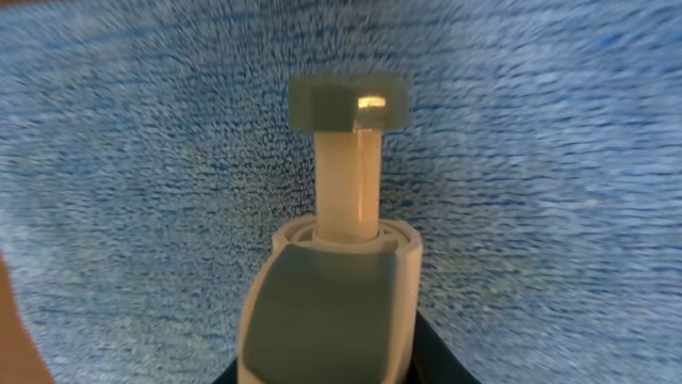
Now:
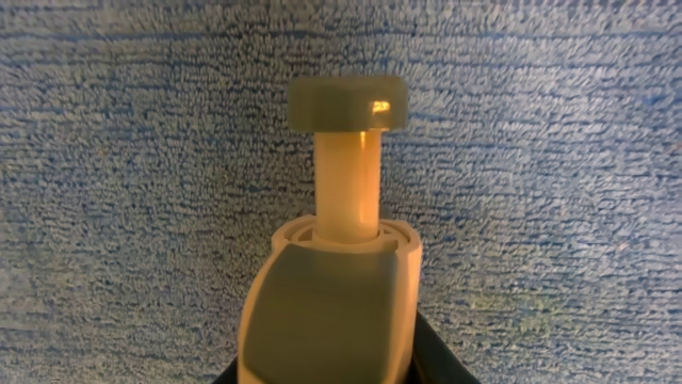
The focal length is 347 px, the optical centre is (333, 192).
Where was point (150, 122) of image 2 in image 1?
[131, 114]
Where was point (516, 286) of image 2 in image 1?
[481, 248]
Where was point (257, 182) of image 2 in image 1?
[225, 161]
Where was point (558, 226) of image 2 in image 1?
[519, 185]
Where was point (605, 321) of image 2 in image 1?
[581, 281]
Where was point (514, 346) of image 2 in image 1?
[485, 307]
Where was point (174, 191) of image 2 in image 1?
[159, 174]
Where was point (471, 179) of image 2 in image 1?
[421, 142]
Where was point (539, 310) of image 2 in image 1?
[509, 272]
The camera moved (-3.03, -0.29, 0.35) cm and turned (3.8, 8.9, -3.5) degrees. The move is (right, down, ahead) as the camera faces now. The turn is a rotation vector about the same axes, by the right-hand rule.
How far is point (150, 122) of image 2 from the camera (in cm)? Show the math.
Same point in image 1: (131, 114)
Lens distortion: small
Corrected for the turn = (131, 114) rotated by (-3.8, -8.9, 3.5) degrees = (60, 116)
Disparity in x = 60 − 150 = -90 px
Pixels from centre = 60 − 333 = -273 px
Depth = (focal length × move right − pixels from centre × move ahead) ÷ disparity = (347 × (-3.03) − (-273) × 0.35) ÷ (-90) = (-1051.41 − (-95.55)) ÷ (-90) = -955.86 ÷ (-90) = 10.6 cm
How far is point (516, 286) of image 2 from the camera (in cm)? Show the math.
Same point in image 1: (481, 248)
Lens distortion: small
Corrected for the turn = (481, 248) rotated by (-3.8, -8.9, 3.5) degrees = (418, 275)
Disparity in x = 418 − 516 = -98 px
Pixels from centre = 418 − 333 = 85 px
Depth = (focal length × move right − pixels from centre × move ahead) ÷ disparity = (347 × (-3.03) − 85 × 0.35) ÷ (-98) = (-1051.41 − 29.75) ÷ (-98) = -1081.16 ÷ (-98) = 11.0 cm
